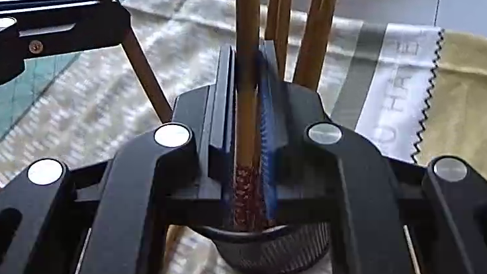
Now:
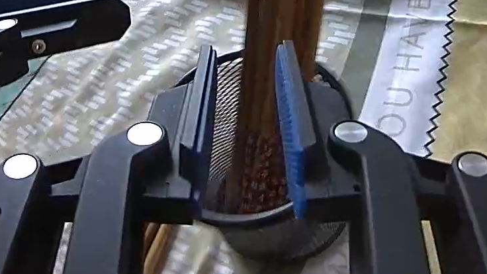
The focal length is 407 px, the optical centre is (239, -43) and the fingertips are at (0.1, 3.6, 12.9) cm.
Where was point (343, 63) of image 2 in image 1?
[334, 101]
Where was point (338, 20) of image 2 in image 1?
[331, 61]
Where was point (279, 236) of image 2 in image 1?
[270, 253]
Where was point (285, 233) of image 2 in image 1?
[275, 250]
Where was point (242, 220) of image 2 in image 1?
[238, 235]
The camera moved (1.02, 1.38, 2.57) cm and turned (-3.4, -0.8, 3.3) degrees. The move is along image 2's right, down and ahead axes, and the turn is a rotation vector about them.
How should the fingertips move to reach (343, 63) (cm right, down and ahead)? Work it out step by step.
In image 1: (334, 101)
Lens distortion: too large to triangulate
Depth: about 28.0 cm
Right of the camera: about 7.5 cm
Down from the camera: about 7.7 cm
From the fingertips = (right, down, depth) - fingertips = (7.5, 7.7, 28.0) - (0.1, 3.6, 12.9) = (7.4, 4.1, 15.1) cm
Between the fingers? no
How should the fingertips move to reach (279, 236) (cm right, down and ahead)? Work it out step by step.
In image 1: (270, 253)
Lens distortion: too large to triangulate
Depth: about 15.1 cm
Right of the camera: about 1.8 cm
Down from the camera: about 12.5 cm
From the fingertips = (right, down, depth) - fingertips = (1.8, 12.5, 15.1) - (0.1, 3.6, 12.9) = (1.7, 8.9, 2.2) cm
Between the fingers? no
